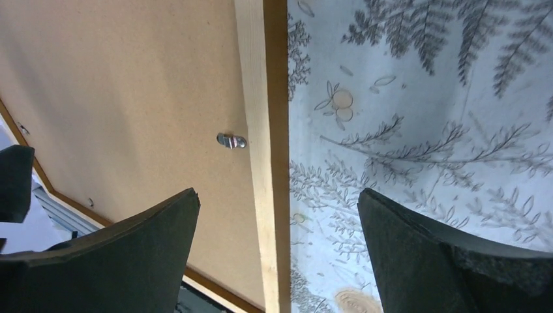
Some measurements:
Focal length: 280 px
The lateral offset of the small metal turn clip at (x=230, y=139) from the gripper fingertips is 3.1 cm to the left.
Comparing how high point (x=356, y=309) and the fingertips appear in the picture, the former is lower.
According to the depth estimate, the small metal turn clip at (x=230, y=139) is 18.4 cm from the camera.
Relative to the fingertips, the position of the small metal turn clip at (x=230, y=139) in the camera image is higher.
